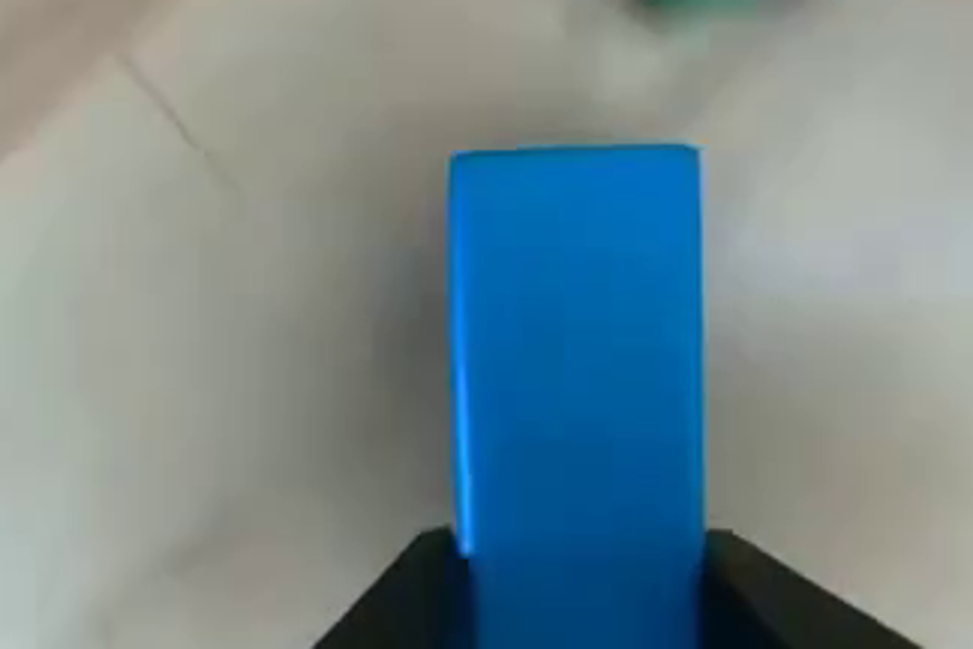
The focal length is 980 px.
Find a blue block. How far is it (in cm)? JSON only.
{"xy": [572, 217], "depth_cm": 8.8}
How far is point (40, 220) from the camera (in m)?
0.112
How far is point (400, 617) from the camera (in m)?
0.083
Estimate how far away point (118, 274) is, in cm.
11.4
